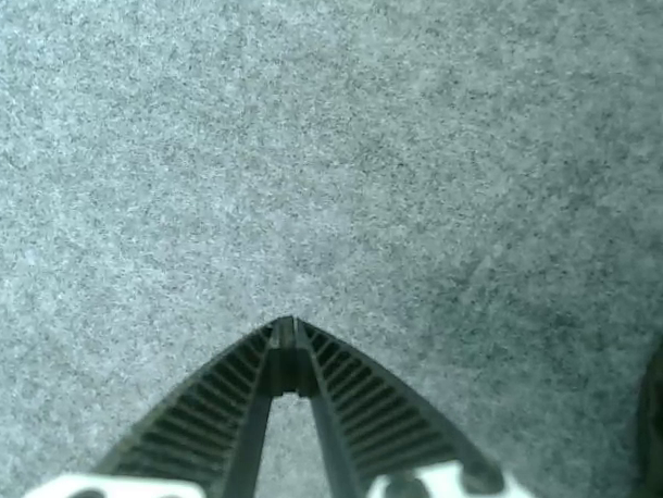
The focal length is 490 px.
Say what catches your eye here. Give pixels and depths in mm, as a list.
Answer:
- bare grey carpet-like table cover [325,150]: 224 mm

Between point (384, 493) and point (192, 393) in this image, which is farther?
point (192, 393)

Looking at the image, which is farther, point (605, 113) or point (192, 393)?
point (605, 113)

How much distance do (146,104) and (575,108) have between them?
0.195m

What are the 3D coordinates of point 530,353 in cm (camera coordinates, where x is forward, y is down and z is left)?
(20.6, 4.4, -8.3)

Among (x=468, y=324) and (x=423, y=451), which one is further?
(x=468, y=324)

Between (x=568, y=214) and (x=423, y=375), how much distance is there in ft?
0.302

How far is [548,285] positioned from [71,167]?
8.83 inches

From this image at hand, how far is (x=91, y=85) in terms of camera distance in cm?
23.8

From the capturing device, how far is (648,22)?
0.216 m

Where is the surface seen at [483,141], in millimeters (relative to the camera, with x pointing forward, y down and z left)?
(217, -47, -67)

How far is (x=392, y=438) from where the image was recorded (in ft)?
0.285

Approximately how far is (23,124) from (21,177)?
0.088 feet

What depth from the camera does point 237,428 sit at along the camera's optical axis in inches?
3.58

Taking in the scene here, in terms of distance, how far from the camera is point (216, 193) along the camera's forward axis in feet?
0.744

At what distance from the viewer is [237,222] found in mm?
224

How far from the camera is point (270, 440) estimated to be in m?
0.212

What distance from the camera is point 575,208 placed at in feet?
0.691
